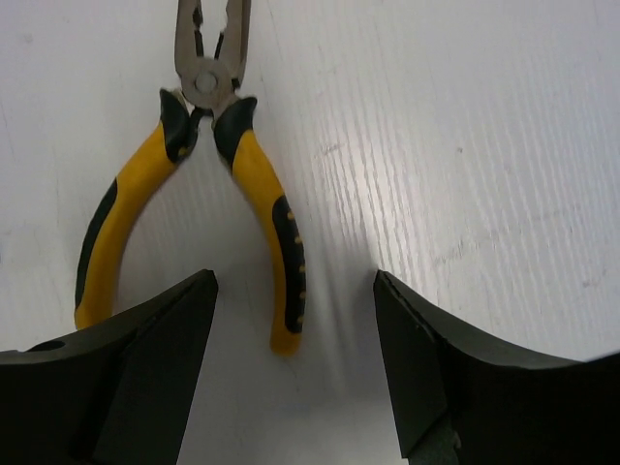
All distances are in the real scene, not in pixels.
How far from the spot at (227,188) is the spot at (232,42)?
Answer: 5.4 cm
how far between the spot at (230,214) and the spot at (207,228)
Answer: 1.0 cm
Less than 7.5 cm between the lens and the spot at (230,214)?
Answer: nope
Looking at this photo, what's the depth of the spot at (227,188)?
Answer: 15.0 cm
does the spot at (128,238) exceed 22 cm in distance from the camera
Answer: nope
